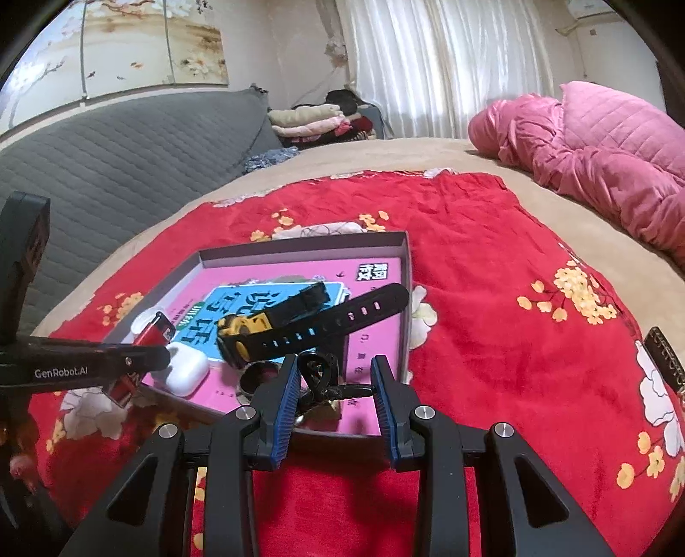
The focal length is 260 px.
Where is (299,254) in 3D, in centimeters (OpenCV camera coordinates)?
(-4.8, -4.9, 32.3)

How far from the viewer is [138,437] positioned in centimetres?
14.9

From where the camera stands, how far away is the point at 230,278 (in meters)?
0.32

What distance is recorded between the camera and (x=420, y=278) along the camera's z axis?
0.26m

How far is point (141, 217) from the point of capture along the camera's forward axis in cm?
72.1

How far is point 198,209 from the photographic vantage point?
0.67 m

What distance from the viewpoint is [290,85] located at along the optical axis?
2096 millimetres

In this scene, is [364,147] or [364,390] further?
[364,147]

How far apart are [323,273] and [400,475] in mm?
220

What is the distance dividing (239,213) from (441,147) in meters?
0.96

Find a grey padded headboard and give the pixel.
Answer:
[107,163]

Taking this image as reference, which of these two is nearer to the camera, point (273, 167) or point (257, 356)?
point (257, 356)

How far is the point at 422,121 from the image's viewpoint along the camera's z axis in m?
2.16

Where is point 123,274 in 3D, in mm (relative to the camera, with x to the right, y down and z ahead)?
(-439, -40, 411)

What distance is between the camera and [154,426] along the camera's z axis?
0.16 metres

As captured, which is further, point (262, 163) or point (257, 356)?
point (262, 163)

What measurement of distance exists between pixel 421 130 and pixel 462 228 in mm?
2568

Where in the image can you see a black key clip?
(321, 377)

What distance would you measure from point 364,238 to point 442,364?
0.563ft
